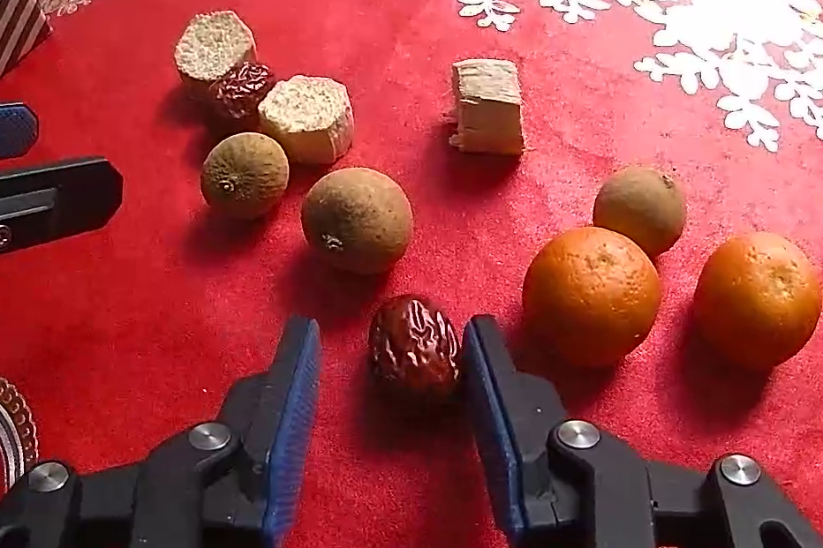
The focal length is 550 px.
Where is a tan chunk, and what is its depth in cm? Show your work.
Location: (305, 112)
Edge pixels: (260, 120), (352, 120)
Size in pixels = 352 - 260 = 92 px
True size ≈ 2.8 cm
Depth = focal length · true size / size in pixels = 550 · 2.8 / 92 = 16.7 cm
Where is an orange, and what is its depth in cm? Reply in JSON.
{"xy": [589, 287], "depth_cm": 10.8}
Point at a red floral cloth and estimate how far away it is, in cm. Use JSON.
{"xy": [692, 24], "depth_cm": 18.9}
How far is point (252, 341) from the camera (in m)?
0.135
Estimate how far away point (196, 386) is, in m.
0.129
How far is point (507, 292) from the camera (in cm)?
13.6
